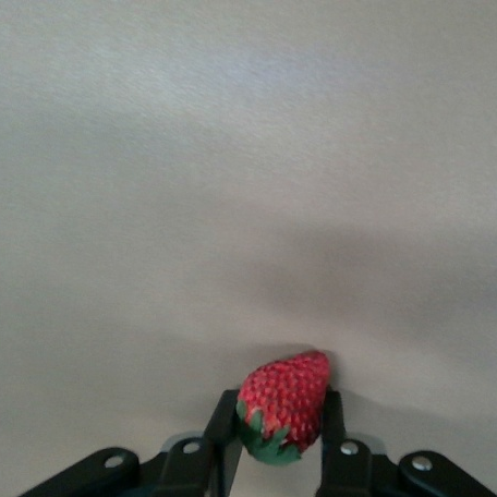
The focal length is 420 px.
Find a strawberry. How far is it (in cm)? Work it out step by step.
Pixel: (282, 392)
Opposite edges: (269, 463), (288, 358)
Size in pixels = √((288 − 269)² + (463 − 358)²) = 107 px
True size ≈ 3.3 cm
Depth = focal length × true size ÷ size in pixels = 420 × 3.3 ÷ 107 = 13.0 cm
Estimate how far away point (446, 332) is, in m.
0.15
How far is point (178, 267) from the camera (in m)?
0.15
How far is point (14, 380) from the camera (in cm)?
17.2
